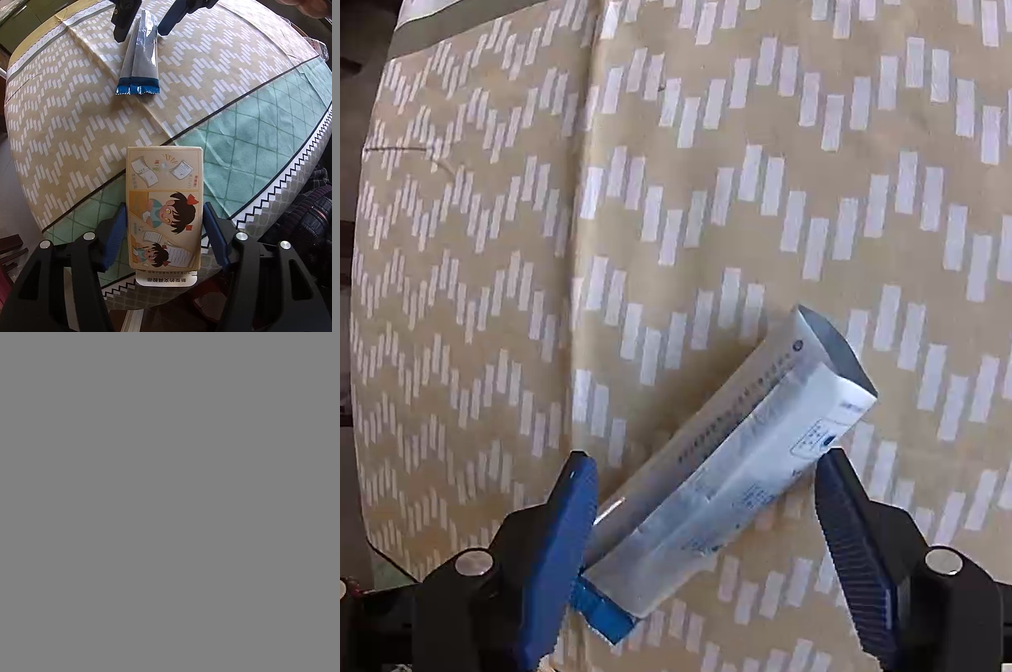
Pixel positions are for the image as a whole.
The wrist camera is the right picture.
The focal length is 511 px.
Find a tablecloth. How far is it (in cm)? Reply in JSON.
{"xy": [950, 168], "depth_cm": 12.1}
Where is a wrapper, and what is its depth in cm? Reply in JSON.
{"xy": [751, 432], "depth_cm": 12.0}
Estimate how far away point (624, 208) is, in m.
0.164
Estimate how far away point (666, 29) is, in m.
0.155
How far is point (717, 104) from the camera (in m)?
0.149
